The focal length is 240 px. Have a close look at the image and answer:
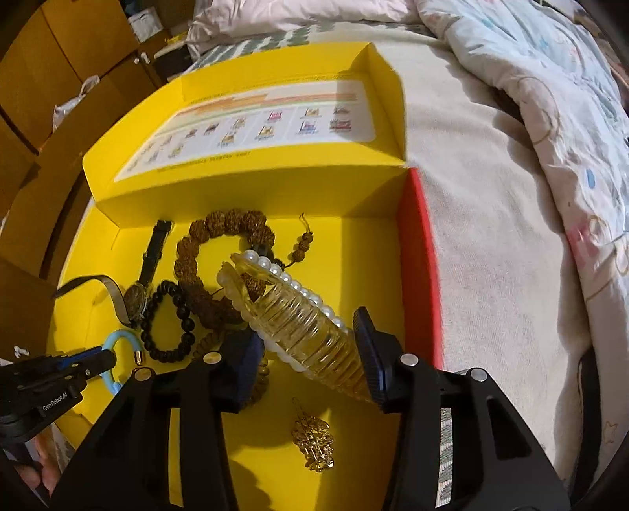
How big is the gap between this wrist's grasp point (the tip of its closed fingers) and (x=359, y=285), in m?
0.046

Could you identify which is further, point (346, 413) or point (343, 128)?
point (343, 128)

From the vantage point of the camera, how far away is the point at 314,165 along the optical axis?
0.491ft

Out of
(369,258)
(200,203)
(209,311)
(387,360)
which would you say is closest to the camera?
(387,360)

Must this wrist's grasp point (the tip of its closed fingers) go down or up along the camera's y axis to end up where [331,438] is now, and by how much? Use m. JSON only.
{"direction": "down", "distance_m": 0.073}

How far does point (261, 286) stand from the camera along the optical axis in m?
0.099

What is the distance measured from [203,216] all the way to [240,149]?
0.070 m

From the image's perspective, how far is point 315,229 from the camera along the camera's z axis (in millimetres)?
186

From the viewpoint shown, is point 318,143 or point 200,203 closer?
point 318,143

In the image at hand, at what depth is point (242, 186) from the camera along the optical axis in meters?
0.171

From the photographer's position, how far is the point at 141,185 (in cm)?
18.1

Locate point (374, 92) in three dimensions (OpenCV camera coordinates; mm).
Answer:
(70, -177, 220)

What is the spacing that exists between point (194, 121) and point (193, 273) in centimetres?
20.0

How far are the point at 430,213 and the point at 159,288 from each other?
22.8 cm

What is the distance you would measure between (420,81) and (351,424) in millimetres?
406

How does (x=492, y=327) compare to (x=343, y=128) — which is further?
(x=343, y=128)

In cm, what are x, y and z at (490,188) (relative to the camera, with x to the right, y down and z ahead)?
(16.8, -6.0, 17.7)

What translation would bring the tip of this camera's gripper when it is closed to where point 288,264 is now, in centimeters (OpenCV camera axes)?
(-1.7, -2.8, 4.4)

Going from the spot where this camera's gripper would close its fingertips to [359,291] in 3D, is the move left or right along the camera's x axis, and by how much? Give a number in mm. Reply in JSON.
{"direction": "right", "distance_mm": 31}

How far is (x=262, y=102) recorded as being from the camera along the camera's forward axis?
0.234 metres

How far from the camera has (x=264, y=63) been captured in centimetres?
28.3

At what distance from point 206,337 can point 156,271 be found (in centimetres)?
9.4

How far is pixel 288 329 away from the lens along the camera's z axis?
10.3cm

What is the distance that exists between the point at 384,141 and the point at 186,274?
0.571 ft

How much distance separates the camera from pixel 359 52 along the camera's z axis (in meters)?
0.260

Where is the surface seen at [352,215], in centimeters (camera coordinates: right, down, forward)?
(3.2, -2.9, 18.5)

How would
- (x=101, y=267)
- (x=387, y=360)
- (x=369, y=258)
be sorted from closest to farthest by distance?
(x=387, y=360)
(x=369, y=258)
(x=101, y=267)
